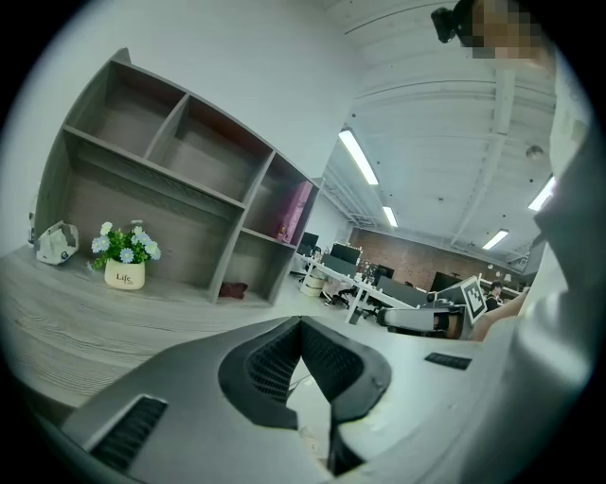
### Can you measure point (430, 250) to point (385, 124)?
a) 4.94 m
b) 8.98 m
a

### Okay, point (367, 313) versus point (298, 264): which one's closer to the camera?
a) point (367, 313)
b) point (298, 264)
a

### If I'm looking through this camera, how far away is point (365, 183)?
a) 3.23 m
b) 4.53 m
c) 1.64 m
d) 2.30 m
a

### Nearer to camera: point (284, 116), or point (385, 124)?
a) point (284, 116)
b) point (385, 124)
a

